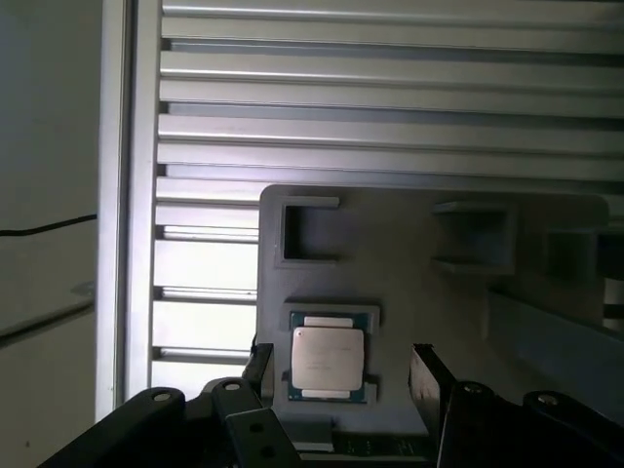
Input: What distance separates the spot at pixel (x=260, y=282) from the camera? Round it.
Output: Maybe 24 cm.
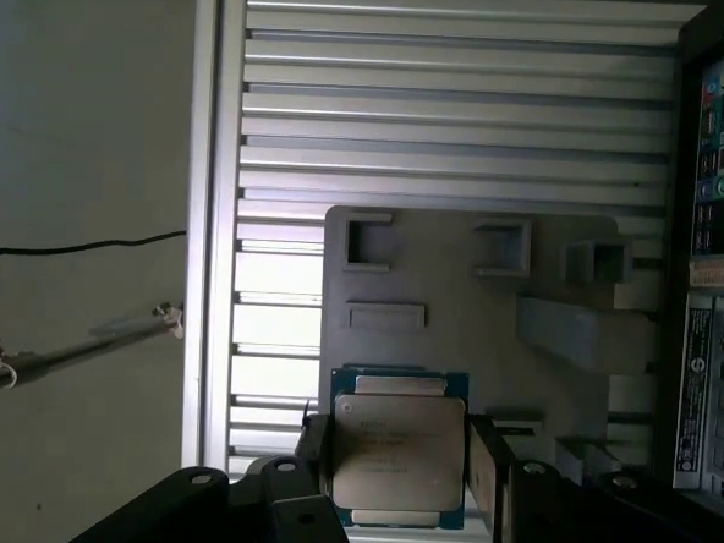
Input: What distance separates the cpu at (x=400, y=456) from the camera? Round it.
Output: Maybe 15 cm.
